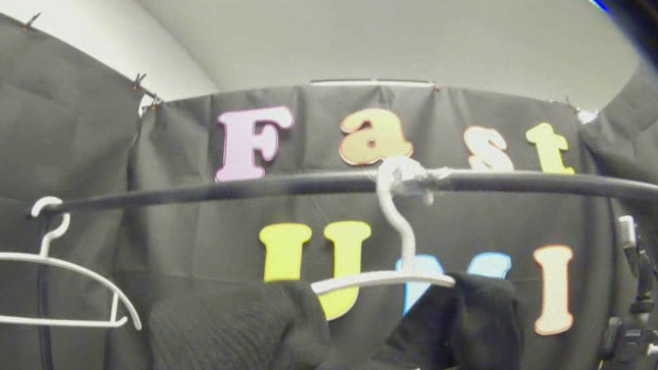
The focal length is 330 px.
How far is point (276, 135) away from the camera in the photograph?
1.145 meters

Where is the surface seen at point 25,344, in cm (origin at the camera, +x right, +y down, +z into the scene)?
(-79.7, 47.3, 48.4)

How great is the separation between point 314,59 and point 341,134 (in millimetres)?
1793

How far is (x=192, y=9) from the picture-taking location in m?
2.017

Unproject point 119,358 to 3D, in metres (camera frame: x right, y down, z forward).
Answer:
(-0.649, 0.635, 0.744)

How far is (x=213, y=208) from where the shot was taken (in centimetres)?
100.0

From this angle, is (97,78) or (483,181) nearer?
(483,181)

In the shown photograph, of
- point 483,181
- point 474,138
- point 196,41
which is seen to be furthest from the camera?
point 196,41

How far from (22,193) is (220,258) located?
2.159ft

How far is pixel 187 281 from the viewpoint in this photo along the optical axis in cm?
88.5

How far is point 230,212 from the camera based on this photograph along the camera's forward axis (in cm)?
99.1

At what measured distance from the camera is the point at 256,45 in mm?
2445

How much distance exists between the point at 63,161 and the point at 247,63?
2131 millimetres

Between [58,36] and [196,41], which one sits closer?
[58,36]

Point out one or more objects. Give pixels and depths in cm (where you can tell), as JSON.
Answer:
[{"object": "black ribbed knit garment", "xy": [226, 362]}, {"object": "white hanger", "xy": [379, 281]}, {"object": "dark rail", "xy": [277, 185], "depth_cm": 26.6}]

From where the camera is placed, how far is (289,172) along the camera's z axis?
3.518 feet

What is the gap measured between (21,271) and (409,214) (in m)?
1.135

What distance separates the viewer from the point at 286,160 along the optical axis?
3.603 ft
